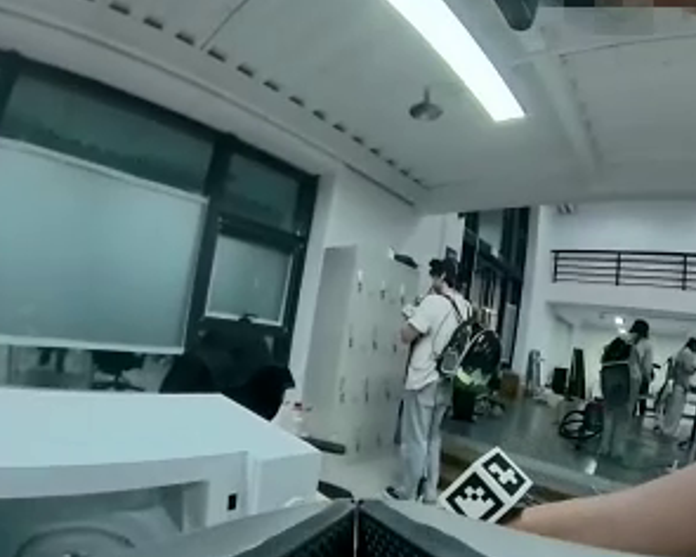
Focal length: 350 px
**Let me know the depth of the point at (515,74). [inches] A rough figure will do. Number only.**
83

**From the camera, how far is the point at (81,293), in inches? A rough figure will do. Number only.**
87

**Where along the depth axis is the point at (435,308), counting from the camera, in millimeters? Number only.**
2279

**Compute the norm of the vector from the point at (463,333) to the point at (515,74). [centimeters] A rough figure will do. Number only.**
177

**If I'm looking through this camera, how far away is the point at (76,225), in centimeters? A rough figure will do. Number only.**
219

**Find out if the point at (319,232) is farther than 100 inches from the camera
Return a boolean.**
true

